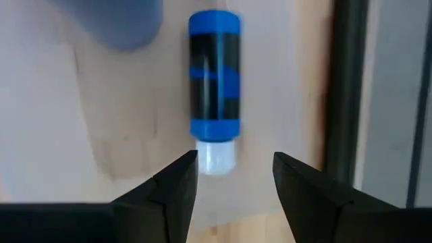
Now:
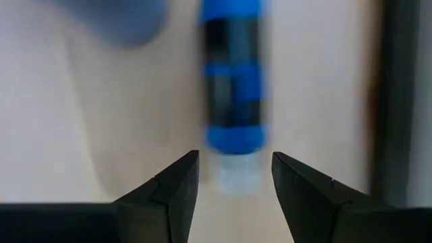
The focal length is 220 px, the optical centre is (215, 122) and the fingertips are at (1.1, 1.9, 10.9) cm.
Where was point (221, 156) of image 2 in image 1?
[206, 144]
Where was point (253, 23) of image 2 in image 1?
[235, 39]
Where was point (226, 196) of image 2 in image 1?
[210, 177]
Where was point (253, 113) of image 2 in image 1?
[233, 109]
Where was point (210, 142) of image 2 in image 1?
[195, 132]
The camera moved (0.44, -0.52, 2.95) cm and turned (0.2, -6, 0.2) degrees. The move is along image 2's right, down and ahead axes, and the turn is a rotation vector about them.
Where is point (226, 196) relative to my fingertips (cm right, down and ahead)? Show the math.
Same point in image 1: (210, 177)
Lens distortion: small
Corrected for the turn = (210, 177) rotated by (-0.2, 6, -0.2) degrees = (233, 178)
Shift in y = 178 - 196 = -18 px
Pixels from centre = 178 - 122 = 56 px
Depth = (focal length * move down - pixels from centre * move ahead) / shift = (220 * (-0.52) - 56 * 2.95) / (-18) = (-114.4 - 165.2) / (-18) = -279.6 / (-18) = 15.5 cm
Right of the camera = (x - centre x) * depth / focal length = (226 - 215) * 15.5 / 220 = 0.8 cm
Down from the camera = (y - centre y) * depth / focal length = (196 - 122) * 15.5 / 220 = 5.2 cm
From the fingertips = (right, down, depth) - fingertips = (0.8, 5.2, 15.5) - (1.1, 1.9, 10.9) = (-0.3, 3.3, 4.6) cm
If I closed now, would that point be between the fingertips? no
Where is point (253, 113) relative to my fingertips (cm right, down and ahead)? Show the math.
Same point in image 1: (233, 109)
Lens distortion: small
Corrected for the turn = (233, 109) rotated by (-0.2, 6, -0.2) degrees = (256, 109)
Shift in y = 109 - 113 = -4 px, too small to triangulate
Depth by eye ≈ 10.6 cm
Right of the camera = (x - centre x) * depth / focal length = (253 - 215) * 10.6 / 220 = 1.8 cm
Down from the camera = (y - centre y) * depth / focal length = (113 - 122) * 10.6 / 220 = -0.4 cm
From the fingertips = (right, down, depth) - fingertips = (1.8, -0.4, 10.6) - (1.1, 1.9, 10.9) = (0.7, -2.3, -0.3) cm
If I closed now, would that point be between the fingertips? no
